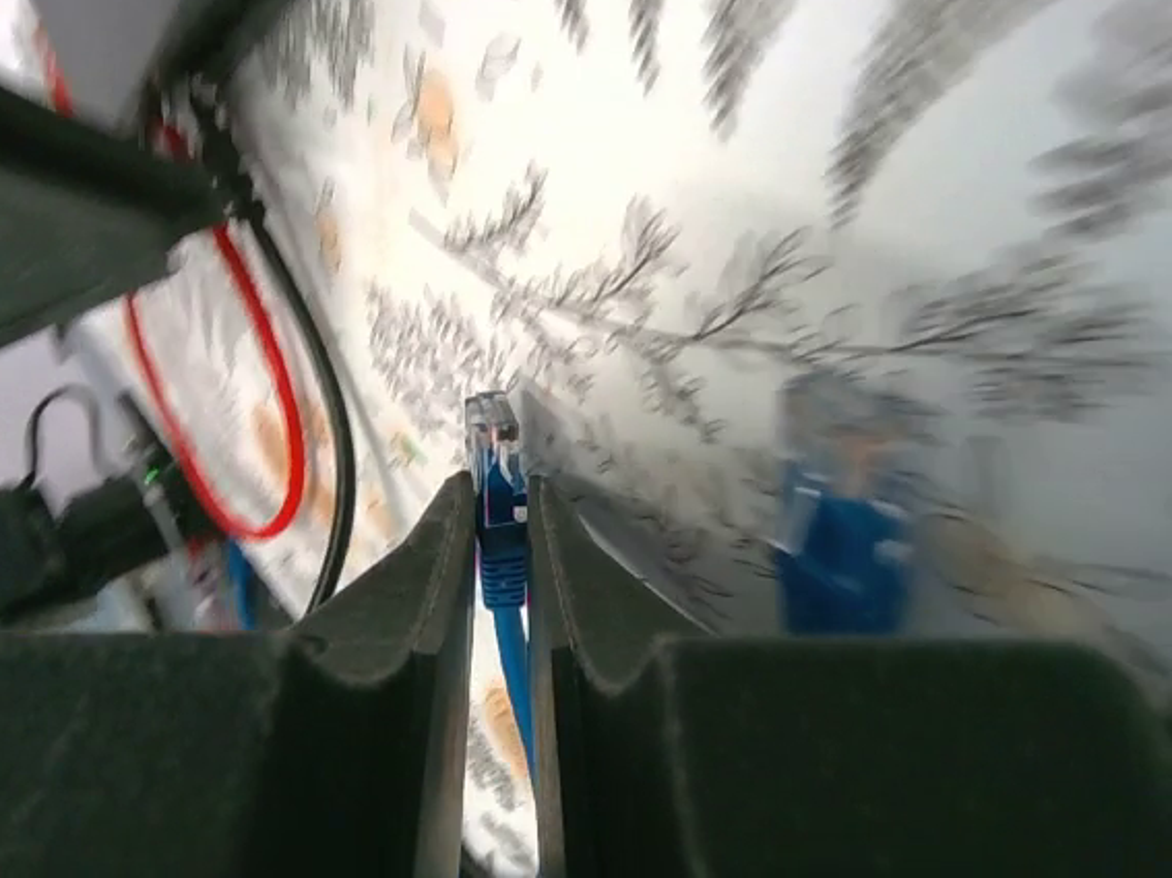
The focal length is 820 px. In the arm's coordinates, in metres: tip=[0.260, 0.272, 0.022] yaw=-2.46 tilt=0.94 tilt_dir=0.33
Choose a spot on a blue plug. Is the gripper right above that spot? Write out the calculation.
Blue plug: at (495, 451)
Where the gripper would land: (547, 473)
Offset right in the picture ≈ 0.000 m
Offset up in the picture ≈ 0.011 m
Picture right, in the arm's axes = (cos(yaw), sin(yaw)) = (cos(-2.46), sin(-2.46)) = (-0.777, -0.630)
Picture up, in the arm's axes = (-sin(yaw), cos(yaw)) = (0.630, -0.777)
Move = offset right × picture right + offset up × picture up = 0.000 × (-0.777, -0.630) + 0.011 × (0.630, -0.777) = (0.007, -0.009) m
Target = tip + move = (0.260, 0.272) + (0.007, -0.009) = (0.267, 0.263) m
Distance to move = √(0.007² + (-0.009)²) = 0.011 m
Lined up (within 0.02 m)? 0.011 < 0.02, so yes
